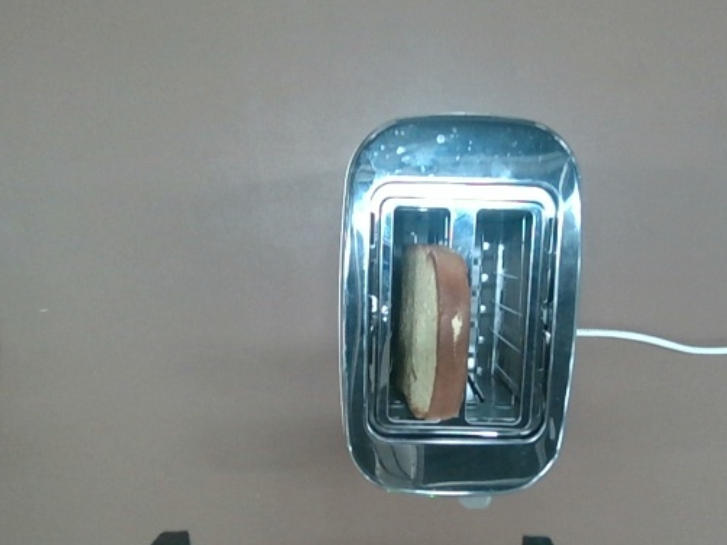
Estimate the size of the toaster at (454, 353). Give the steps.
Physical size ≈ 24.6 cm
Opposite edges: (447, 494), (468, 115)
Size in the image = sqrt((468 - 447)^2 + (494 - 115)^2) = 380 px
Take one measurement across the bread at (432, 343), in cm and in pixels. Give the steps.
Physical size ≈ 10.1 cm
Opposite edges: (428, 419), (438, 246)
Size in the image = sqrt((438 - 428)^2 + (419 - 246)^2) = 173 px
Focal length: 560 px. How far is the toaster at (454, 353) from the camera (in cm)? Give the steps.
Depth = focal length * physical size / size in the image = 560 * 24.6 / 380 = 36.3 cm
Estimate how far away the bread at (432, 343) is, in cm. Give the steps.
Depth = focal length * physical size / size in the image = 560 * 10.1 / 173 = 32.7 cm
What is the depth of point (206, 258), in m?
0.534
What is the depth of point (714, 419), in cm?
56.3
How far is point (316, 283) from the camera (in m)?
0.538
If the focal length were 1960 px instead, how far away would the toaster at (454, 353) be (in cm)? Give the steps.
Depth = focal length * physical size / size in the image = 1960 * 24.6 / 380 = 126.9 cm
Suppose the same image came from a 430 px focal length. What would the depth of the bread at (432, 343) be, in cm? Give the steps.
Depth = focal length * physical size / size in the image = 430 * 10.1 / 173 = 25.1 cm
